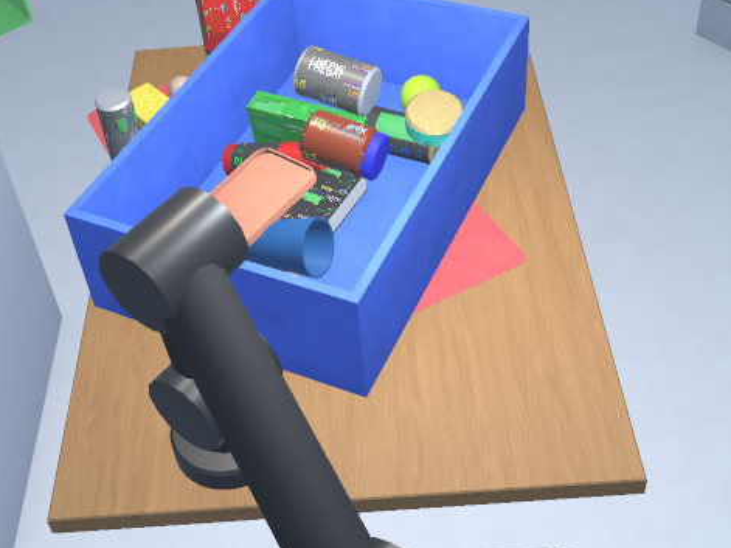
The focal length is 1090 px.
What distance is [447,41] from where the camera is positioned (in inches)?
64.79

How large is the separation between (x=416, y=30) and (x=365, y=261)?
406 mm

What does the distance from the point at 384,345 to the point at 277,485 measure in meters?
0.38

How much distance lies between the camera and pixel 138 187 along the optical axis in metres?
1.45

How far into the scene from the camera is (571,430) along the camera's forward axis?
1278 mm

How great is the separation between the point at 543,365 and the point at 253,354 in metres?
0.45

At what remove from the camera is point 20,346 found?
208.7 cm

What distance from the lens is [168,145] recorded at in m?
1.49

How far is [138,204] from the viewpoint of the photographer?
146.2cm

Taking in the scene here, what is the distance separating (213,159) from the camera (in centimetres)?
161.9

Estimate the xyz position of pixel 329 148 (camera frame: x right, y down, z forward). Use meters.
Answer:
(-0.047, -0.166, 1.432)

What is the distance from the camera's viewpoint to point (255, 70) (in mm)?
1664

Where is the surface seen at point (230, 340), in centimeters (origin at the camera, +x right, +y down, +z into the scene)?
(-12.7, 6.2, 102.5)

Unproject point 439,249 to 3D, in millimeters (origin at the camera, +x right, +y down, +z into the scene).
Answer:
(99, -34, 1454)

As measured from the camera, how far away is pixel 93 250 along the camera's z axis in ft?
4.46
